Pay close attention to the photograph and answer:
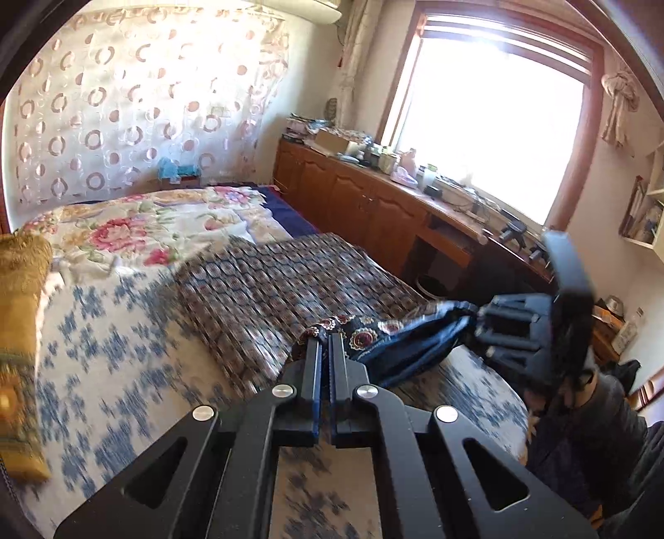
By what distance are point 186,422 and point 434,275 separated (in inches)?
65.46

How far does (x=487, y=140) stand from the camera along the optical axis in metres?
1.243

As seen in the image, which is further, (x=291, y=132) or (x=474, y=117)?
(x=291, y=132)

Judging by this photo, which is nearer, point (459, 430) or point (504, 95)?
point (459, 430)

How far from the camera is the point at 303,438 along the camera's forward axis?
6.4 centimetres

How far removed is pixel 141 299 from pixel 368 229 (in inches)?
55.16

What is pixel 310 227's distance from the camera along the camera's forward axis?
3.713ft

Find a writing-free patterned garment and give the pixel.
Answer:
(399, 336)

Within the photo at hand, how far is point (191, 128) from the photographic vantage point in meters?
1.434

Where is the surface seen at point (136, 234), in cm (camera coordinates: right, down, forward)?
(-69.2, -16.3, 74.6)

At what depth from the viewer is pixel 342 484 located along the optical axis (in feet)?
0.512

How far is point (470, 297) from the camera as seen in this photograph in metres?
0.779

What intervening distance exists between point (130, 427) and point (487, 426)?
0.366m

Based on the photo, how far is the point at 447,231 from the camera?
1.210 metres

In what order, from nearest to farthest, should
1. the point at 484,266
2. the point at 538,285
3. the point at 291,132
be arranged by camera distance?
the point at 538,285
the point at 484,266
the point at 291,132

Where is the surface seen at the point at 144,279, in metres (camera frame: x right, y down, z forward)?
(-0.235, 0.000, 0.273)

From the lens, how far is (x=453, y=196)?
1.390 m

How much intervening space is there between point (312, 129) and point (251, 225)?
46.38 inches
